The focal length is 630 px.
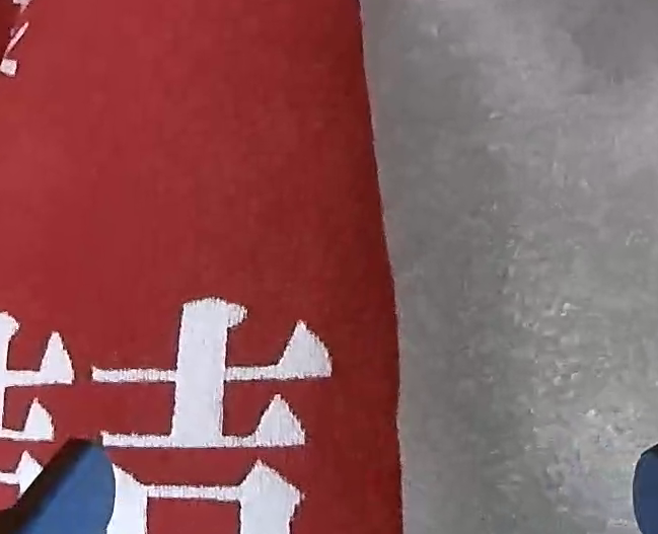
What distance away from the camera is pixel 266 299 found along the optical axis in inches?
9.18

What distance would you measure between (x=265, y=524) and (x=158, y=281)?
103 mm

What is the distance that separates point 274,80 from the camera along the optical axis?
0.822 ft

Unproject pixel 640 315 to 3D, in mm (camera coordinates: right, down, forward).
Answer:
(95, 15, 176)

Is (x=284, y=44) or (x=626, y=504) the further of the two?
(x=284, y=44)

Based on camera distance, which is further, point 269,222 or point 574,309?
point 269,222

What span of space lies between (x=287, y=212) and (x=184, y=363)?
0.230 ft

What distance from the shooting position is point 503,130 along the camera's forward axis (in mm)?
188

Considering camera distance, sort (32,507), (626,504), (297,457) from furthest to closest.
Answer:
(297,457) > (626,504) > (32,507)

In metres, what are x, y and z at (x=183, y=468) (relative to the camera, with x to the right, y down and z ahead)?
(-0.057, 0.078, 0.230)

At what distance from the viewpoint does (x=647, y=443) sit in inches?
6.72

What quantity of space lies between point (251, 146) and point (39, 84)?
0.128m

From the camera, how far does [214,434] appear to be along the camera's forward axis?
22.9 centimetres

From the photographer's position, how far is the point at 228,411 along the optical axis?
22.9 cm

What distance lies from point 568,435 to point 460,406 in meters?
0.034

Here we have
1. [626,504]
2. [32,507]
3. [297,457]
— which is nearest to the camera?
[32,507]

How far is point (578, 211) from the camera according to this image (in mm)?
181

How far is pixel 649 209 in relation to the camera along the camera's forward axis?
181 mm

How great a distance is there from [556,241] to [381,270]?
69 mm

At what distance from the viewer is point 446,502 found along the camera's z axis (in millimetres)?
175

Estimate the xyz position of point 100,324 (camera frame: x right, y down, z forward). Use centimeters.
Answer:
(-9.4, 2.4, 24.6)

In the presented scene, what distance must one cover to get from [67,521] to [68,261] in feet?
0.597

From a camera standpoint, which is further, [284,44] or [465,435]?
[284,44]
